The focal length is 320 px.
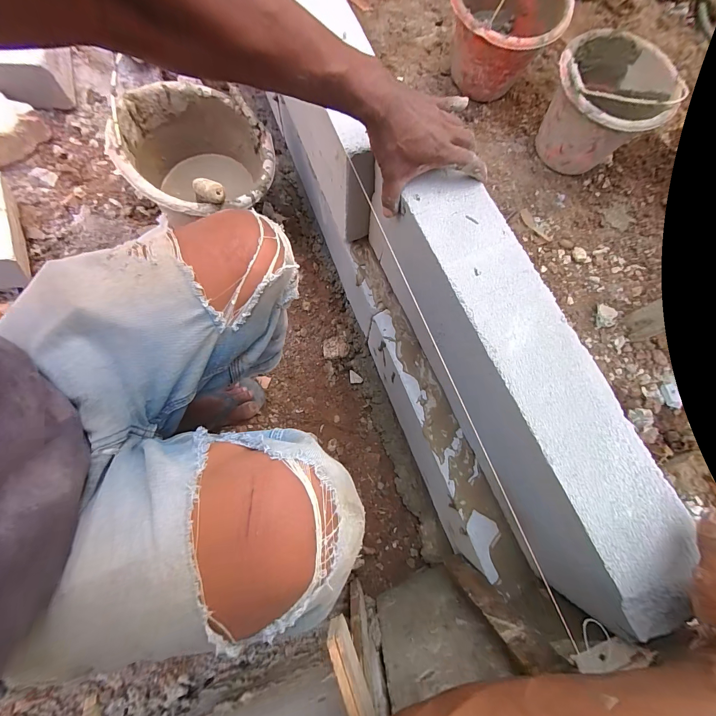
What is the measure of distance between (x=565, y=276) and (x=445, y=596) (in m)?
0.802

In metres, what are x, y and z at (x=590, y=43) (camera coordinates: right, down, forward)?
(0.596, -0.806, 0.819)

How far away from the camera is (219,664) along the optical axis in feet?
1.754

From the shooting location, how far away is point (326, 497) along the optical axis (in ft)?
0.726

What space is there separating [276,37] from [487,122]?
38.83 inches

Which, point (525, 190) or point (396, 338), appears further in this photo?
point (525, 190)

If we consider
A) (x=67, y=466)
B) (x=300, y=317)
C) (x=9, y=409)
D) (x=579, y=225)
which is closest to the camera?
(x=9, y=409)

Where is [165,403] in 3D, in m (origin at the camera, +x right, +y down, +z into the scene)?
(-0.214, 0.050, 0.355)

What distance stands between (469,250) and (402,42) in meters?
1.117

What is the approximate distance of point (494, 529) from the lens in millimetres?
491

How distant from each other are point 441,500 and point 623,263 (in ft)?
2.639

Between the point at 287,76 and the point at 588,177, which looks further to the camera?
the point at 588,177

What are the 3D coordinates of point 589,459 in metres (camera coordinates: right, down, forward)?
(0.230, 0.101, 0.318)

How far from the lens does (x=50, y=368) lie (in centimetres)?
28.9

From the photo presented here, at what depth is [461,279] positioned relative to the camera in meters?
0.363

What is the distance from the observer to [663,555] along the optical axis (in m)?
0.298

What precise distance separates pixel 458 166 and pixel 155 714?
88.6 cm

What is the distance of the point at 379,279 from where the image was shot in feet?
1.902

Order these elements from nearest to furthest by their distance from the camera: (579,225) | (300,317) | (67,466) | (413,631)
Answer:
(67,466) → (413,631) → (300,317) → (579,225)

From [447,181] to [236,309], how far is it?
299 mm

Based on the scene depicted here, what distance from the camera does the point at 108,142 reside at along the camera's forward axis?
1.834 ft

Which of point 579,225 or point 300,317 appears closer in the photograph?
point 300,317

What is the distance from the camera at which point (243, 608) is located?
0.680ft
